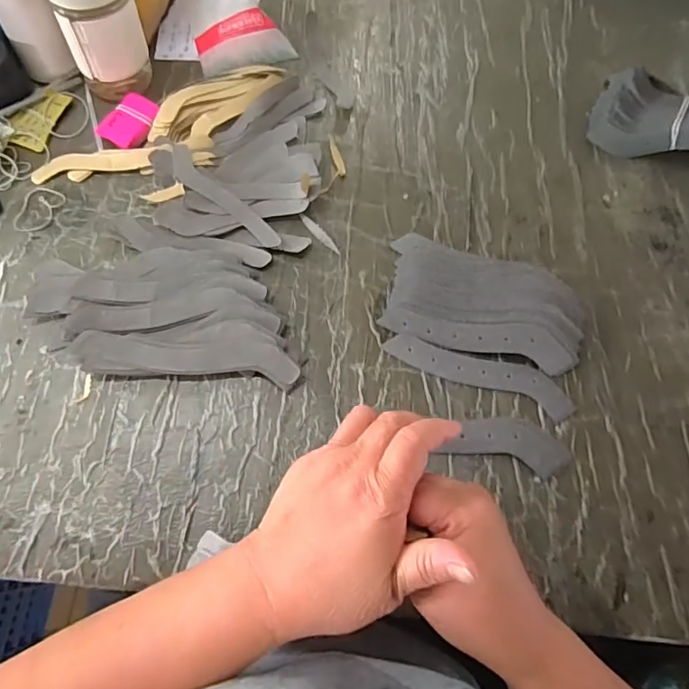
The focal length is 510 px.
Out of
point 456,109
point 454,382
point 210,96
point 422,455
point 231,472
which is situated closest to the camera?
point 422,455

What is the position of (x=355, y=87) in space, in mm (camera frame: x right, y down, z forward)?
(12, -310, 592)

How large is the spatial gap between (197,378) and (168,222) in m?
0.162

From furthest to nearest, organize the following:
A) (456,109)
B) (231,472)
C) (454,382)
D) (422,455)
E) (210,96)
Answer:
(456,109) → (210,96) → (454,382) → (231,472) → (422,455)

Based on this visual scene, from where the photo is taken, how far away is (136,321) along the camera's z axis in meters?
0.446

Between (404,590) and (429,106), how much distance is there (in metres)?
0.519

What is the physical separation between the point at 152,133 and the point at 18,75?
17.0 cm

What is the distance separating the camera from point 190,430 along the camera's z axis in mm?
433

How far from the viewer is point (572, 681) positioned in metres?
0.305

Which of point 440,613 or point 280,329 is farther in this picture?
point 280,329

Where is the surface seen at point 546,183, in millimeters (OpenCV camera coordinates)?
(218, -178, 568)

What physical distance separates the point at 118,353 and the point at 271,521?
0.701 ft

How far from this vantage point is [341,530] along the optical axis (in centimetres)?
28.3

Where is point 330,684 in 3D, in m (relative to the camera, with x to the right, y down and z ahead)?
(-0.010, 0.180, 0.295)

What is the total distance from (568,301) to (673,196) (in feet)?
0.695

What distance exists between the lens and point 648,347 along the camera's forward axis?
505 mm

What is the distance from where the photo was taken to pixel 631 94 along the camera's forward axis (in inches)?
22.64

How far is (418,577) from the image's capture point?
275 mm

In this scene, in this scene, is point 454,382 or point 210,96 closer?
point 454,382

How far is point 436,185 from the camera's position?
55.4 centimetres

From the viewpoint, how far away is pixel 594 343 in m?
0.499

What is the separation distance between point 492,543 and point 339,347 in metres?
0.219

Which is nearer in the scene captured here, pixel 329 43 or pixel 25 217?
pixel 25 217
